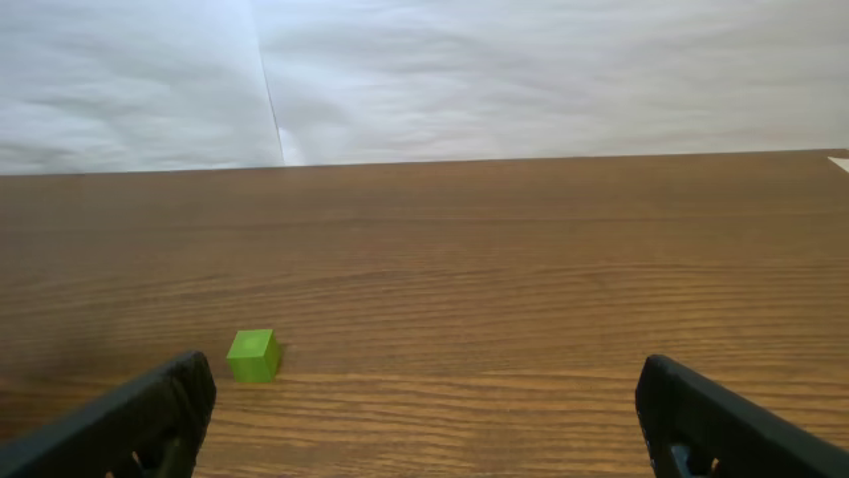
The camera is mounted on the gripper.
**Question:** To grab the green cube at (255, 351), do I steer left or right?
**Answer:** left

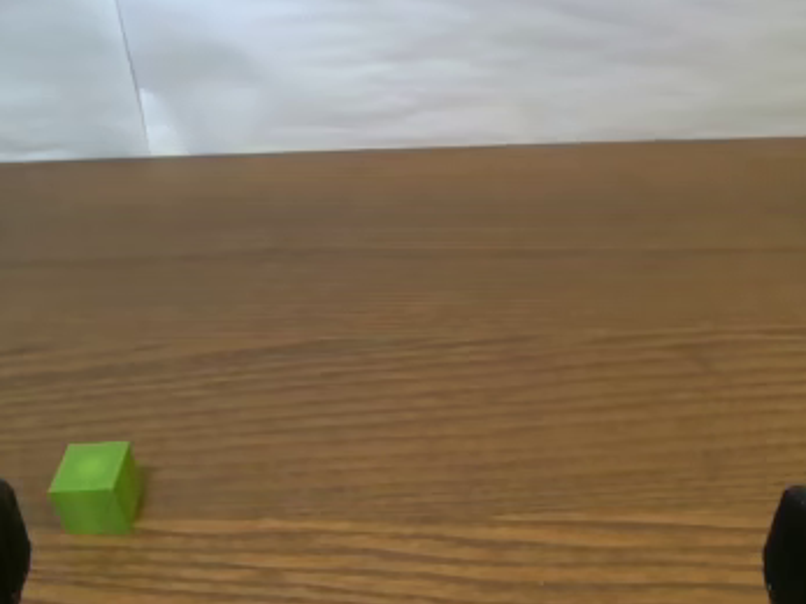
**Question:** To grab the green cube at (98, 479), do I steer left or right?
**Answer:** left

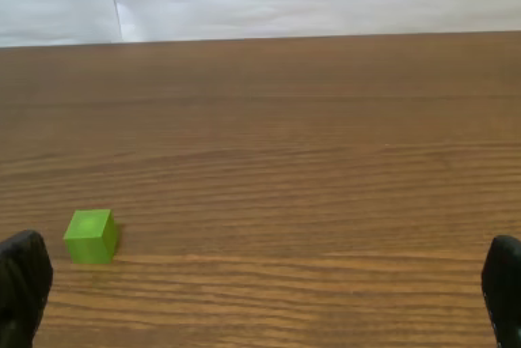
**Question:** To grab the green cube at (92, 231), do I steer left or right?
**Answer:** left

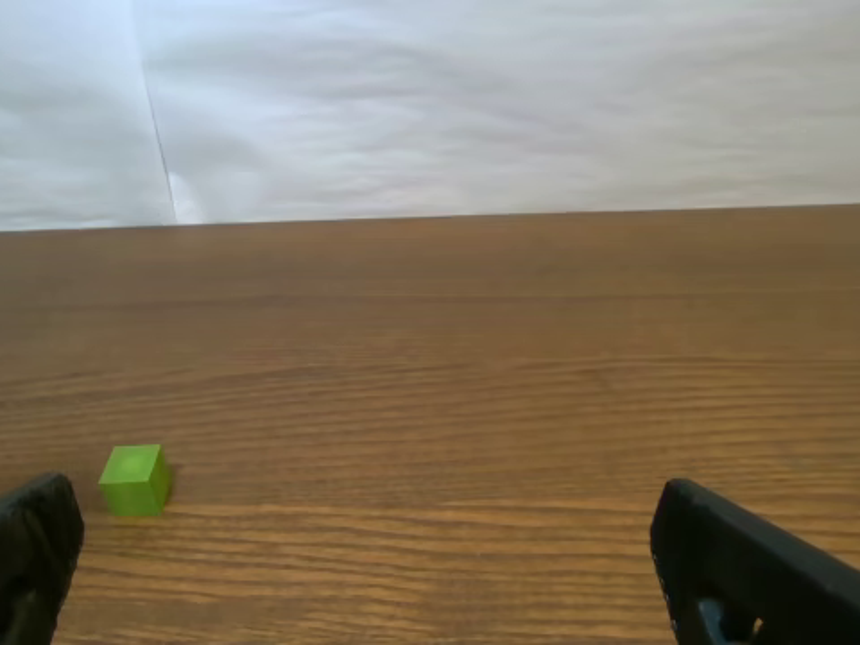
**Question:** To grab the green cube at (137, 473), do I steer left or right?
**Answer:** left

